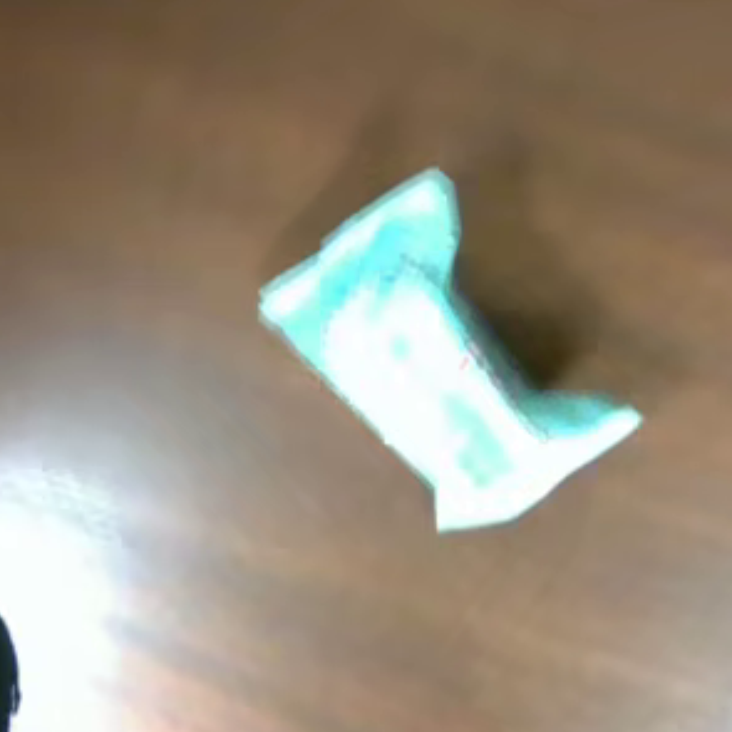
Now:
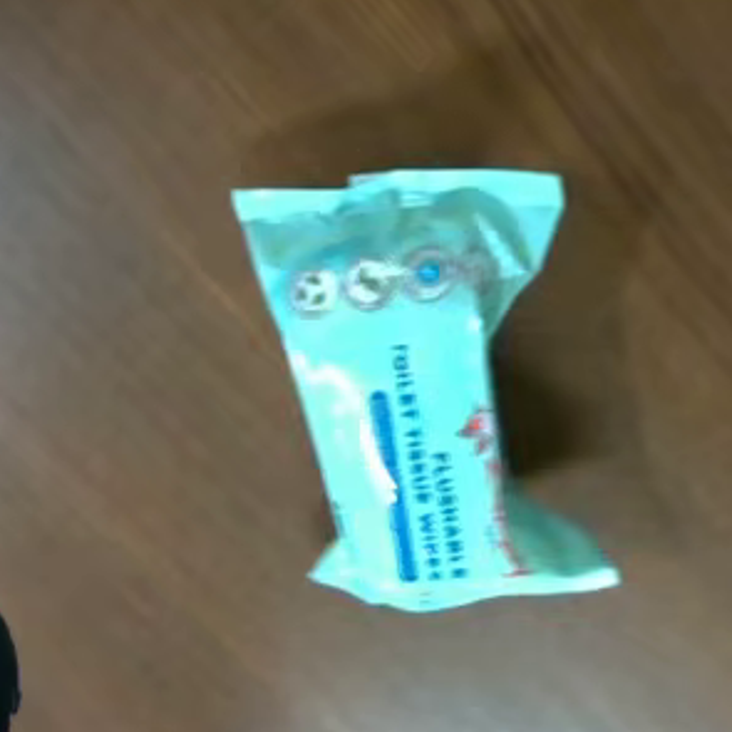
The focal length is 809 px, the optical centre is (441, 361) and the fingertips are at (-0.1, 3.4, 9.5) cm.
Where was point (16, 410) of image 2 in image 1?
[207, 516]
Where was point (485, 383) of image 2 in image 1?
[456, 331]
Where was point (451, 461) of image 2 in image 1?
[465, 394]
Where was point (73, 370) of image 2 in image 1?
[228, 472]
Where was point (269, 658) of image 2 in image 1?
[448, 605]
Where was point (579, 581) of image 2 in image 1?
[601, 428]
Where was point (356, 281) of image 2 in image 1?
[349, 314]
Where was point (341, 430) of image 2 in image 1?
[392, 417]
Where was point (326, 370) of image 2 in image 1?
[364, 385]
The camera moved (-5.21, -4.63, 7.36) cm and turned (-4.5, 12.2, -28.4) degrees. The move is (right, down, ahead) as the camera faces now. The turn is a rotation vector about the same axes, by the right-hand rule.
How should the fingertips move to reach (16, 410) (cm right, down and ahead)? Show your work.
In image 1: (207, 516)
Lens distortion: small
With the camera's turn undone = (207, 516) rotated by (4.5, -12.2, 28.4) degrees = (-22, 280)
Disparity in y = 280 − 410 = -130 px
Pixels from centre = 280 − 361 = -81 px
Depth = (focal length × move down − pixels from centre × move ahead) / disparity = (809 × (-4.63) − (-81) × 7.36) / (-130) = (-3745.67 − (-596.16)) / (-130) = -3149.51 / (-130) = 24.2 cm
Right of the camera = (x − centre x) × depth / focal length = (16 − 441) × 24.2 / 809 = -12.7 cm
Down from the camera = (y − centre y) × depth / focal length = (410 − 361) × 24.2 / 809 = 1.5 cm
From the fingertips = (right, down, depth) − fingertips = (-12.7, 1.5, 24.2) − (-0.1, 3.4, 9.5) = (-12.6, -1.9, 14.7) cm
Between the fingers? no
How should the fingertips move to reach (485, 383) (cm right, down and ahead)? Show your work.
In image 1: (456, 331)
Lens distortion: small
With the camera's turn undone = (456, 331) rotated by (4.5, -12.2, 28.4) degrees = (317, 237)
Disparity in x = 317 − 485 = -168 px
Pixels from centre = 317 − 441 = -124 px
Depth = (focal length × move right − pixels from centre × move ahead) / disparity = (809 × (-5.21) − (-124) × 7.36) / (-168) = (-4214.89 − (-912.64)) / (-168) = -3302.25 / (-168) = 19.7 cm
Right of the camera = (x − centre x) × depth / focal length = (485 − 441) × 19.7 / 809 = 1.1 cm
Down from the camera = (y − centre y) × depth / focal length = (383 − 361) × 19.7 / 809 = 0.5 cm
From the fingertips = (right, down, depth) − fingertips = (1.1, 0.5, 19.7) − (-0.1, 3.4, 9.5) = (1.2, -2.9, 10.2) cm
Between the fingers? no
